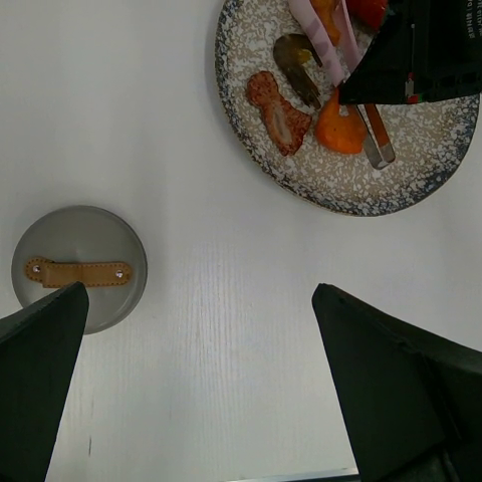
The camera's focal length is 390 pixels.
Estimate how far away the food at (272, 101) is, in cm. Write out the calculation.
Physical size: about 7.5 cm
Edges: (254, 74), (301, 143)
Apparent size = sqrt((301 - 254)^2 + (143 - 74)^2) = 83 px
Depth = focal length * physical size / apparent size = 390 * 7.5 / 83 = 35.2 cm
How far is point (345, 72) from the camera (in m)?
0.371
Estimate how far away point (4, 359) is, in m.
0.088
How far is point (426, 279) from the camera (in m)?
0.396
